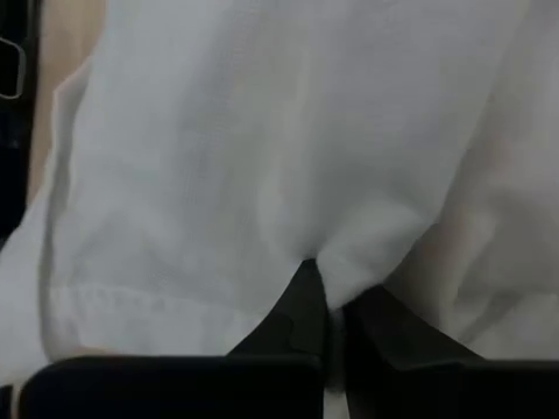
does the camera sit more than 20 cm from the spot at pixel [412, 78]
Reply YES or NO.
NO
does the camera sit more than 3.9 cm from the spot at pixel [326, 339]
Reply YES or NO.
YES
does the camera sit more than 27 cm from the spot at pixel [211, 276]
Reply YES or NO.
NO
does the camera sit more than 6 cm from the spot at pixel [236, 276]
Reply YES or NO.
YES
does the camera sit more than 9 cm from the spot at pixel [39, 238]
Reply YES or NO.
YES
